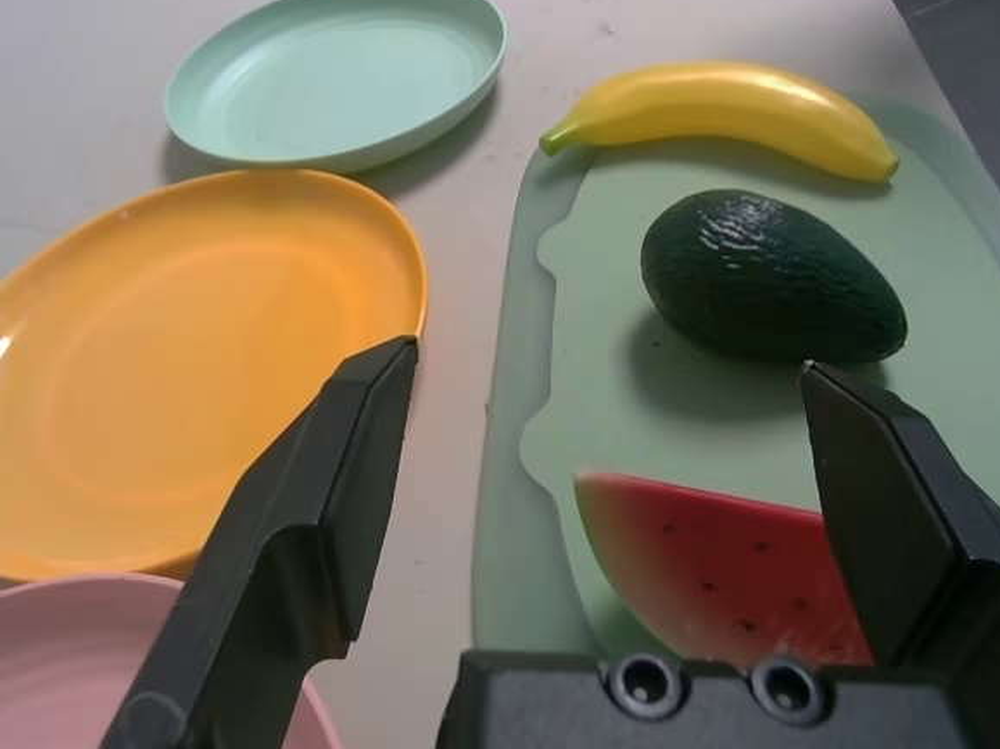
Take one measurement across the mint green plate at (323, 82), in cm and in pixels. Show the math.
Physical span ≈ 19.7 cm
Edges: (168, 121), (505, 37)
Apparent span = √((505 − 168)² + (121 − 37)²) = 347 px
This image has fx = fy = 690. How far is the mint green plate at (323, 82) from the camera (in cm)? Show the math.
Depth = focal length × physical span ÷ apparent span = 690 × 19.7 ÷ 347 = 39.2 cm
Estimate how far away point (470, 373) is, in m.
0.277
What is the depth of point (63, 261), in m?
0.322
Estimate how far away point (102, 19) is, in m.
0.521
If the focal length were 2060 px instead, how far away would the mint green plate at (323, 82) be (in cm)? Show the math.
Depth = focal length × physical span ÷ apparent span = 2060 × 19.7 ÷ 347 = 117.0 cm
